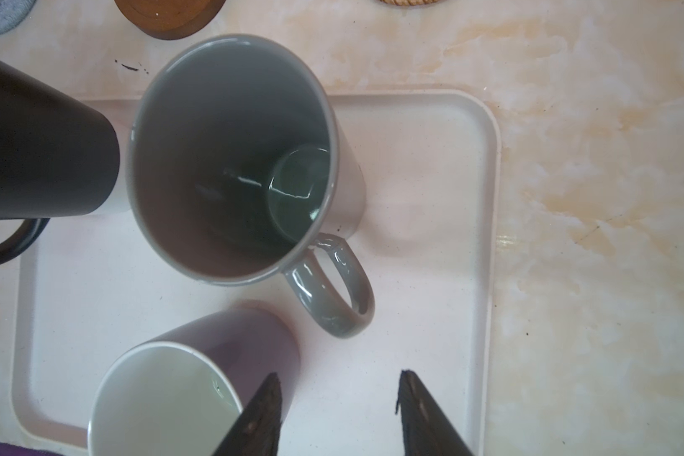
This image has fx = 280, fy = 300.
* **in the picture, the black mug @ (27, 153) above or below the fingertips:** Above.
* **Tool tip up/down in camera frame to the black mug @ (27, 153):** Up.
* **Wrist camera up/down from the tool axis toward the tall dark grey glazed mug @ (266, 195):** Up.
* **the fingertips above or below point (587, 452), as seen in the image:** Above.
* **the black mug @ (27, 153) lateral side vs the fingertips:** Left.
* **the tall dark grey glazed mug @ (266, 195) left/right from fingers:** 5.0 cm left.
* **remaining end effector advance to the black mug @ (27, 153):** 8.6 cm.
